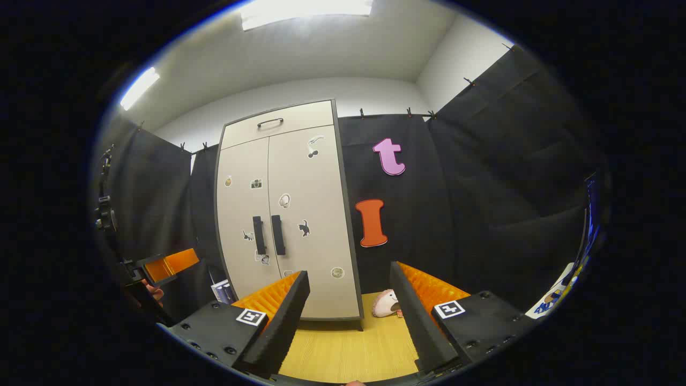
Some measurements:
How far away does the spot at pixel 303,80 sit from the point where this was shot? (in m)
1.850m
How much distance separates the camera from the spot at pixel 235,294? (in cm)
52.7cm
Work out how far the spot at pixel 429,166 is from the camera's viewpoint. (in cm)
109.5cm
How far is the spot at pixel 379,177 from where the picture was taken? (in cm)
111.8cm
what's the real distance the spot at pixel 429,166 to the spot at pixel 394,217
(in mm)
482mm
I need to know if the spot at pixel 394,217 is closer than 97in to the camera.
yes
